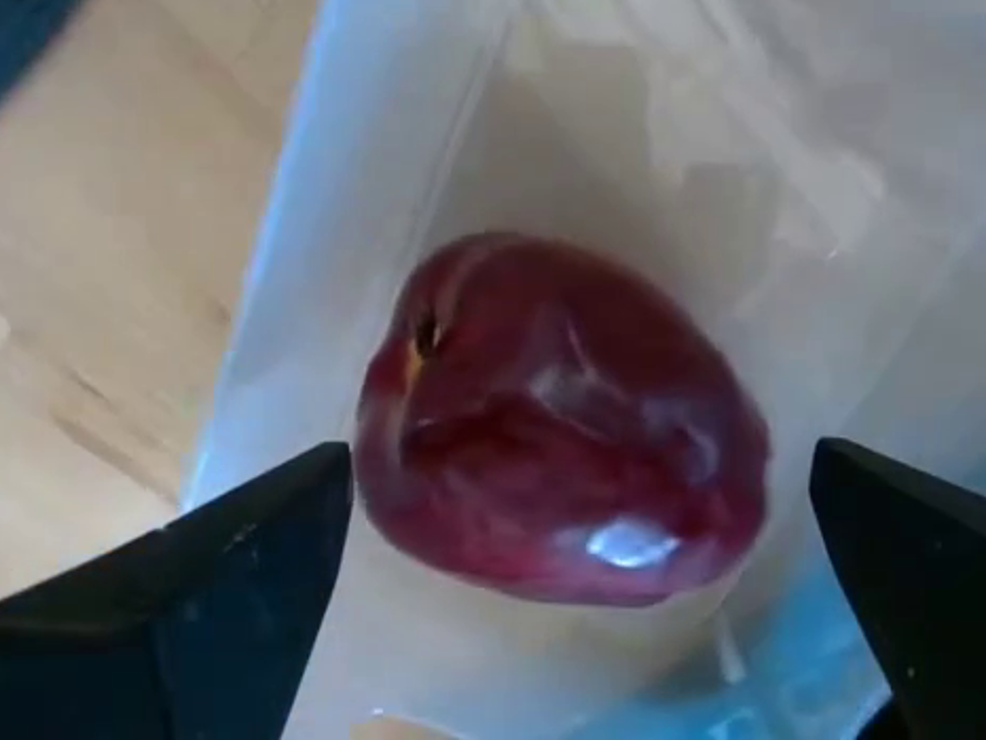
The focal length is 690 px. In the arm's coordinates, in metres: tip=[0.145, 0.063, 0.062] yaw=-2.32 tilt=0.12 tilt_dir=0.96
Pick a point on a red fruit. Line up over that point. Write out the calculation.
Red fruit: at (563, 442)
Going straight down, the gripper lands at: (583, 470)
Error right in the picture ≈ -0.003 m
Error up in the picture ≈ 0.004 m
Picture right, in the arm's axes = (cos(yaw), sin(yaw)) = (cos(-2.32), sin(-2.32)) = (-0.681, -0.732)
Picture up, in the arm's axes = (-sin(yaw), cos(yaw)) = (0.732, -0.681)
Move = error right × picture right + error up × picture up = -0.003 × (-0.681, -0.732) + 0.004 × (0.732, -0.681) = (0.005, -0.001) m
New position = tip + move = (0.145, 0.063) + (0.005, -0.001) = (0.150, 0.062) m
Length of the move = √(0.005² + (-0.001)²) = 0.005 m
Lined up already (within 0.02 m)? 0.005 < 0.02, so yes
